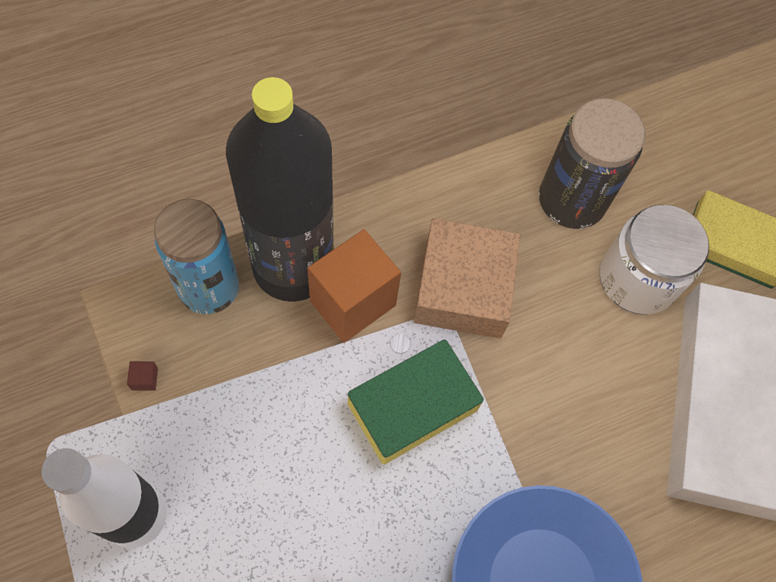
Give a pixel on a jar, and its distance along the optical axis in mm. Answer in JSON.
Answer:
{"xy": [591, 162], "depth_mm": 847}

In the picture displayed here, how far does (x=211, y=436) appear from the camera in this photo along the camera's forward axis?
0.86 metres

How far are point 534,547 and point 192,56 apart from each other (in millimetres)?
1349

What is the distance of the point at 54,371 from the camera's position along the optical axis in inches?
60.96

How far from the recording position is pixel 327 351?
0.90m

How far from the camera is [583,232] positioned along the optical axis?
3.183 ft

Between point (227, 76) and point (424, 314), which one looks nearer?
point (424, 314)

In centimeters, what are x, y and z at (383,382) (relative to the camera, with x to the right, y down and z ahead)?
(-0.4, 8.9, 84.8)

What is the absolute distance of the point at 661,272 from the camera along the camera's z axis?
0.85 metres

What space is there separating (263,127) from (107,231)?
1.08 meters

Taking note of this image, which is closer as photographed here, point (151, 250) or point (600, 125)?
point (600, 125)

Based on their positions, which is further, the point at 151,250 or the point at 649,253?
the point at 151,250

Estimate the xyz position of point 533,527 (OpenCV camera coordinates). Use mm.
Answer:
(140, 227, 837)

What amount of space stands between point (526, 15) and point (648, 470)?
51.10 inches

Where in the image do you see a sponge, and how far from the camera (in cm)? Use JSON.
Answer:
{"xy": [414, 401], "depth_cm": 84.2}

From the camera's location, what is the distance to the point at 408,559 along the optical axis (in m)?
0.82

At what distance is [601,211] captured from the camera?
93.5cm

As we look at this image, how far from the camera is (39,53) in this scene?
5.915ft

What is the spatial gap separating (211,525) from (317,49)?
1.25m
